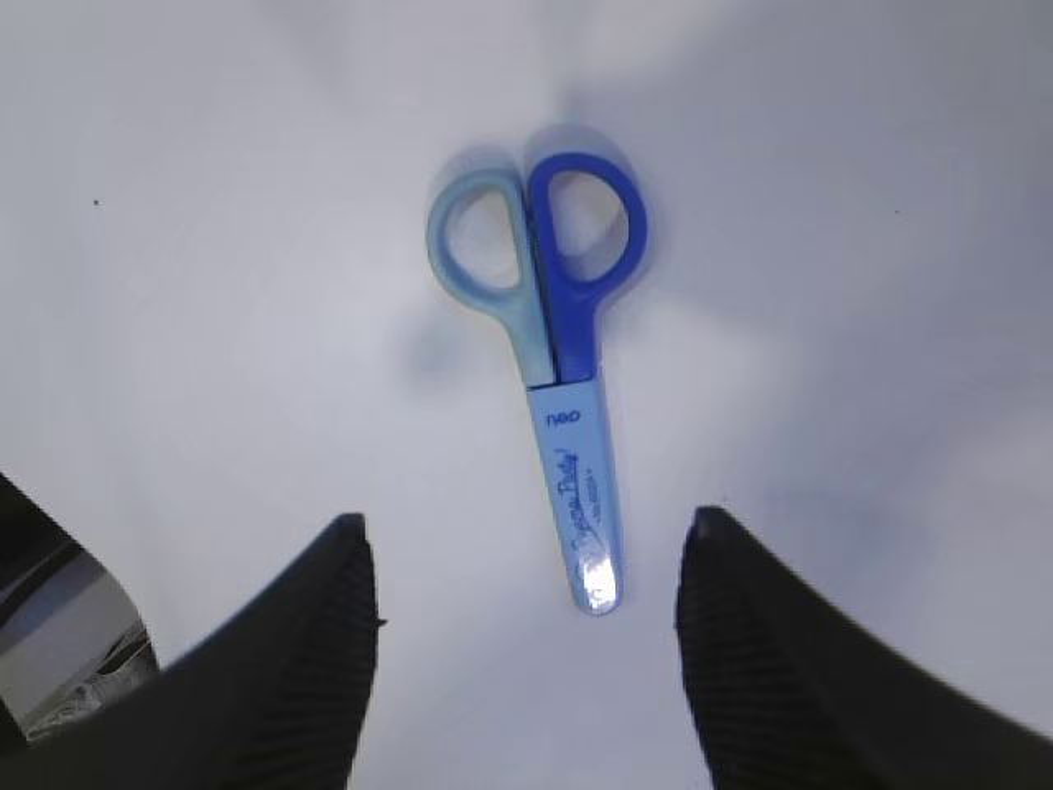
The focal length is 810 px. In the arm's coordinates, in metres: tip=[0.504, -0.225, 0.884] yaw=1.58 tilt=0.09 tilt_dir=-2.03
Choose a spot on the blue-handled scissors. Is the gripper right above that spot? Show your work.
Blue-handled scissors: pixel (558, 353)
Spot straight below the gripper: (543, 337)
Error right in the picture: about 0.004 m
Error up in the picture: about -0.004 m
Picture right, in the arm's axes = (cos(yaw), sin(yaw)) = (cos(1.58), sin(1.58)) = (-0.009, 1.000)
Picture up, in the arm's axes = (-sin(yaw), cos(yaw)) = (-1.000, -0.009)
Move = error right * picture right + error up * picture up = 0.004 * (-0.009, 1.000) + (-0.004) * (-1.000, -0.009) = (0.004, 0.004) m
New position = tip + move = (0.504, -0.225) + (0.004, 0.004) = (0.508, -0.221) m
Length of the move = sqrt(0.004^2 + 0.004^2) = 0.006 m
Lined up (within 0.02 m)? 0.006 < 0.02, so yes
